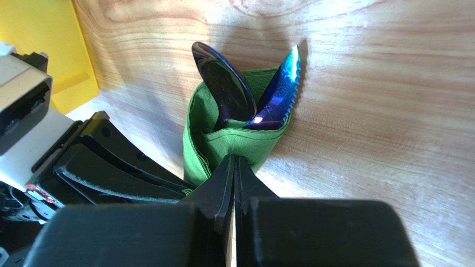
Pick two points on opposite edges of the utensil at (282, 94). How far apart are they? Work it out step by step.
Physical span ≈ 1.3 cm
Opposite edges: (268, 85), (294, 101)
Span in pixels = √((294 − 268)² + (101 − 85)²) = 31 px
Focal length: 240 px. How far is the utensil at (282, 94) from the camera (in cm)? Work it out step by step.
Depth = focal length × physical span ÷ span in pixels = 240 × 1.3 ÷ 31 = 10.1 cm
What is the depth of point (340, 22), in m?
0.075
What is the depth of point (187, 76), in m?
0.149
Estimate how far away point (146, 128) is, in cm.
25.2
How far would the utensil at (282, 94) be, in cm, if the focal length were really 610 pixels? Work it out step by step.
Depth = focal length × physical span ÷ span in pixels = 610 × 1.3 ÷ 31 = 25.6 cm
